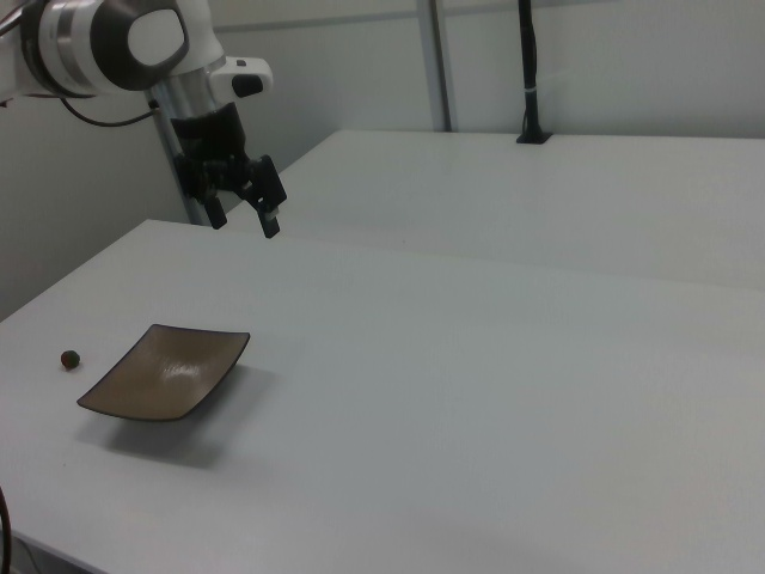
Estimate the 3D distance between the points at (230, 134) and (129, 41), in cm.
17.5
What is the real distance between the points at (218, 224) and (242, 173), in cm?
11.6
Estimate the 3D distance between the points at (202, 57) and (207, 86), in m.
0.03
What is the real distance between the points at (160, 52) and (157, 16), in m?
0.03
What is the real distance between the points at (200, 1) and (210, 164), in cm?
18.7
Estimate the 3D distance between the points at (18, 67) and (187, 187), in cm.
24.9
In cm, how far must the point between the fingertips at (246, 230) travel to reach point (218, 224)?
4.5
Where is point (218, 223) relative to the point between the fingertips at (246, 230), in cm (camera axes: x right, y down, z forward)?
-4.0, -1.1, 1.7
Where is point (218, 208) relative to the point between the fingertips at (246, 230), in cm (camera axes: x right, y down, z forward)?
-3.9, -2.9, 1.3
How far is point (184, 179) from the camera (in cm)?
90.8
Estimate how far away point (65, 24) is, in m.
0.67
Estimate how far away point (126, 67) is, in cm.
67.8
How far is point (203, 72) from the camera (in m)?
0.77
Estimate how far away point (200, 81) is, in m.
0.78
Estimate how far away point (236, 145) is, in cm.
83.4
